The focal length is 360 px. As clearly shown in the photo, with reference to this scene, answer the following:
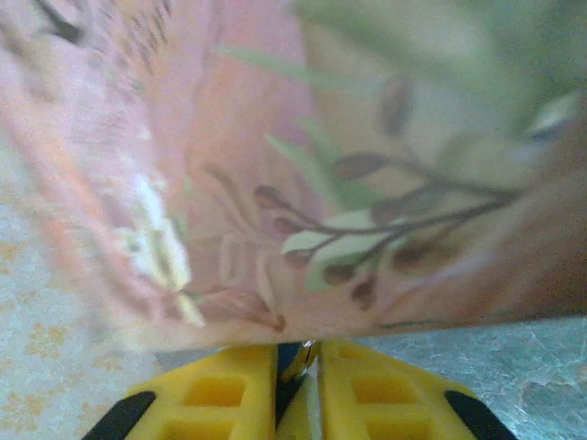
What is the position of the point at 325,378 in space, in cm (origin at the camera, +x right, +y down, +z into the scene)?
(0.5, 3.1, 6.9)

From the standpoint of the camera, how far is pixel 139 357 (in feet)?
1.96

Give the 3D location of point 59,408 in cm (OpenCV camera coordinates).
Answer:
(-34.7, 27.9, 51.8)

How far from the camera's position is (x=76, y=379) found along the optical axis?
1.764ft

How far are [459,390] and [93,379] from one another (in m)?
0.64

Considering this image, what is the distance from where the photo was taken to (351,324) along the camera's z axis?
0.208 ft

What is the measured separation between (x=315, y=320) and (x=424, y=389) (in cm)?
2.3

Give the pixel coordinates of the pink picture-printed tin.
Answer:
[367, 183]

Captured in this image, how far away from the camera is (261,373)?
0.231 ft

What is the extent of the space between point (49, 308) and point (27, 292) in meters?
0.04

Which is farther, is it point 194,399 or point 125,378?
point 125,378

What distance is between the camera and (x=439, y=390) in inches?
2.51

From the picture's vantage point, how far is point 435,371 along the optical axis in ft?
0.54

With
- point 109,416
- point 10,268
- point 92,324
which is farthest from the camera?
point 92,324

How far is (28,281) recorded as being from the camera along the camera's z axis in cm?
52.7

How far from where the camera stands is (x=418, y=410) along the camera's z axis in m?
0.06

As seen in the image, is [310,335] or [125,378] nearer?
[310,335]

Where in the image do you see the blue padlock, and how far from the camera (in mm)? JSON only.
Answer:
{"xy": [288, 354], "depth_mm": 83}

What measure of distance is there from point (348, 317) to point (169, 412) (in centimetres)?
3.4
